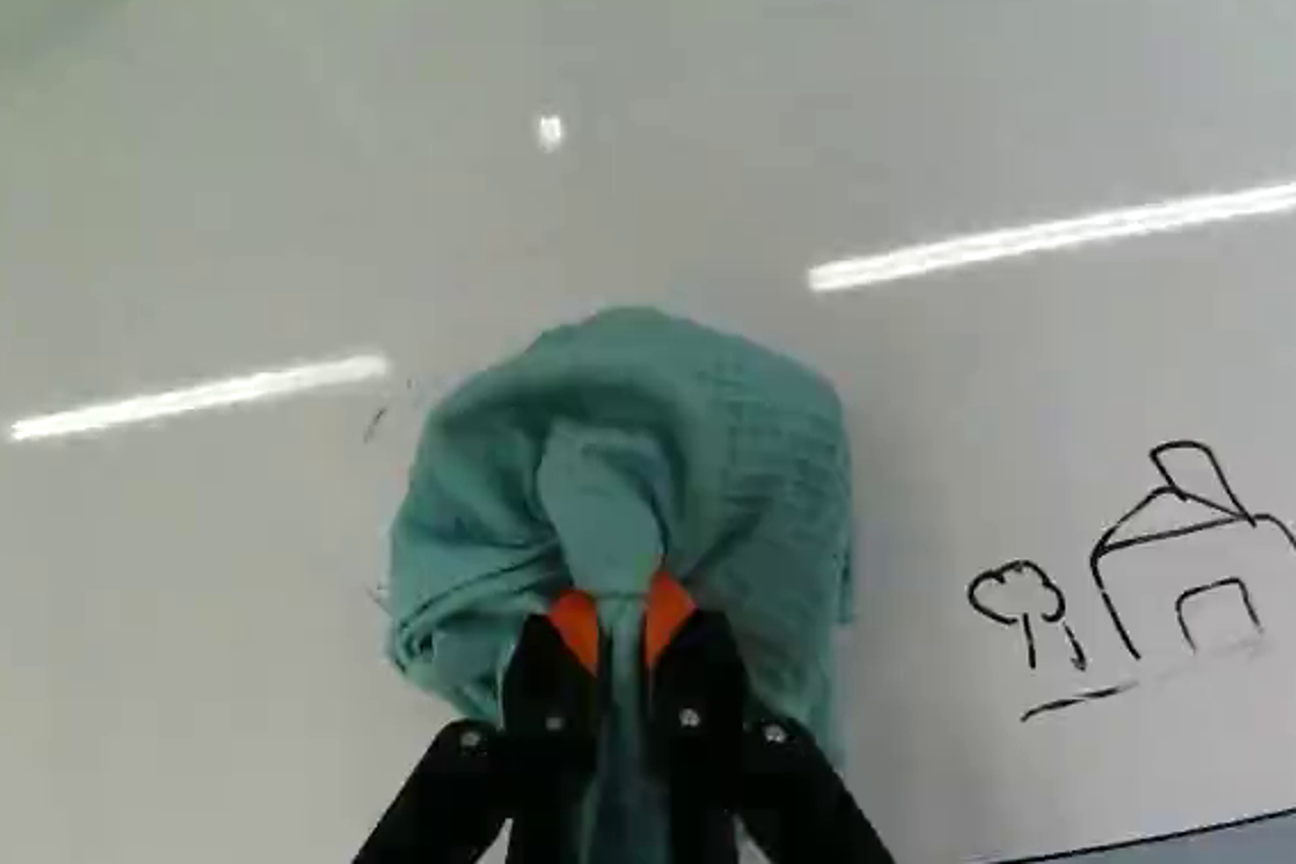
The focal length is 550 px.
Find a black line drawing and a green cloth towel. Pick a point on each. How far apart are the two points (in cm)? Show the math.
Black line drawing: at (1194, 572), depth ≈ 19.1 cm
Green cloth towel: at (645, 440), depth ≈ 15.3 cm
Difference across the image ≈ 20.5 cm
Depth difference = 19.1 - 15.3 = 3.8 cm
Distance = √(difference across the image² + depth difference²) = √(20.5² + 3.8²) = 20.8 cm
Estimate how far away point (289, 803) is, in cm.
22.1
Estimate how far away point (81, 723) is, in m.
0.235
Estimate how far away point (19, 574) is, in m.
0.245
